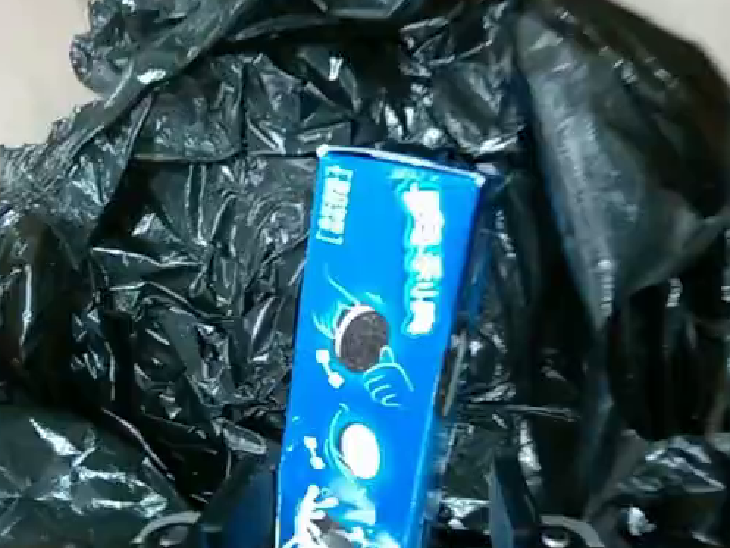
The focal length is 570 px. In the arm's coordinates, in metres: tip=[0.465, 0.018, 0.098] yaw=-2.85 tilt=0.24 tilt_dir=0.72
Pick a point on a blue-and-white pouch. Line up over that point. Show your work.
Blue-and-white pouch: pixel (378, 373)
Going straight down, the gripper lands at: (415, 417)
Error right in the image ≈ -0.012 m
Error up in the image ≈ 0.014 m
Image right, in the arm's axes = (cos(yaw), sin(yaw)) = (cos(-2.85), sin(-2.85)) = (-0.958, -0.287)
Image up, in the arm's axes = (-sin(yaw), cos(yaw)) = (0.287, -0.958)
Move = error right * image right + error up * image up = -0.012 * (-0.958, -0.287) + 0.014 * (0.287, -0.958) = (0.016, -0.010) m
Goal = tip + move = (0.465, 0.018) + (0.016, -0.010) = (0.481, 0.008) m
Length of the move = sqrt(0.016^2 + (-0.010)^2) = 0.019 m
Lined up before the move (within 0.02 m)? 0.019 < 0.02, so yes
